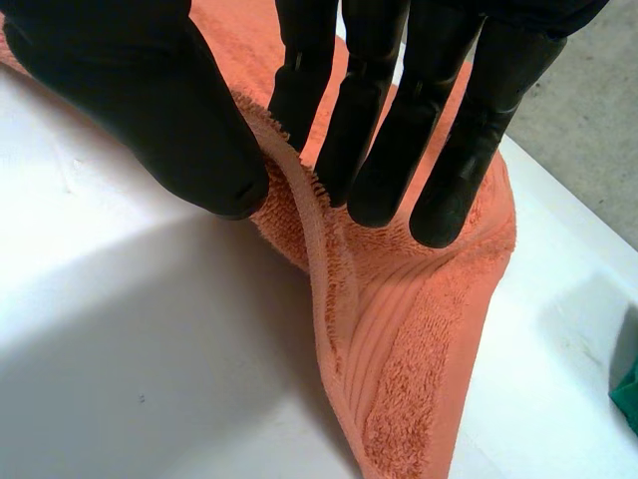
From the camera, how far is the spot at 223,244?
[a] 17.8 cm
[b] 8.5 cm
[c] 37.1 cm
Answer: [a] 17.8 cm
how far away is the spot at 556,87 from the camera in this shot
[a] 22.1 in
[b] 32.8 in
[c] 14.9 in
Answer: [a] 22.1 in
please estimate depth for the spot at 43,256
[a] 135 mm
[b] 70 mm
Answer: [a] 135 mm
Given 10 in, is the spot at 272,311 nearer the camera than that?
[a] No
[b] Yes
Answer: [b] Yes
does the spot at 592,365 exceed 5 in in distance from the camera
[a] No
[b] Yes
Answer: [b] Yes
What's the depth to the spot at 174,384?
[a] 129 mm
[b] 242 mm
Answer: [a] 129 mm
